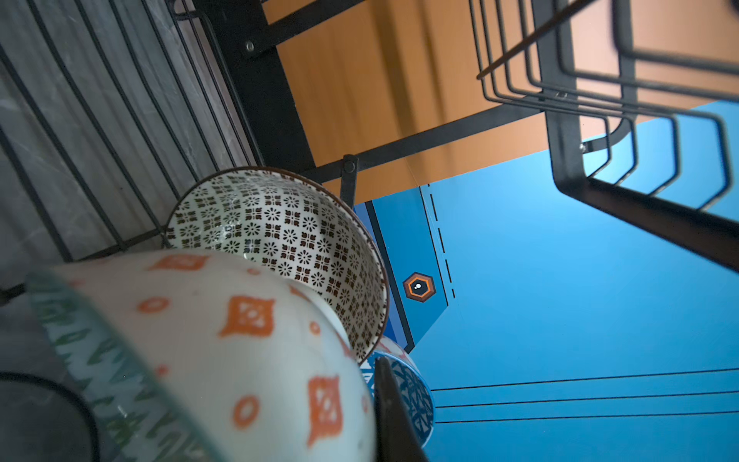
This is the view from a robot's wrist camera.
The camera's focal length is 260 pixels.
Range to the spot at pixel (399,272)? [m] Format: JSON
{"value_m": 0.373}
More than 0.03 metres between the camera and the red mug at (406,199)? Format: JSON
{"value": null}
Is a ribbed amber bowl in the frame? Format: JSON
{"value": false}
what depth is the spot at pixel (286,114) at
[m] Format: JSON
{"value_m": 0.203}
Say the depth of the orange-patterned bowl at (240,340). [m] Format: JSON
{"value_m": 0.051}
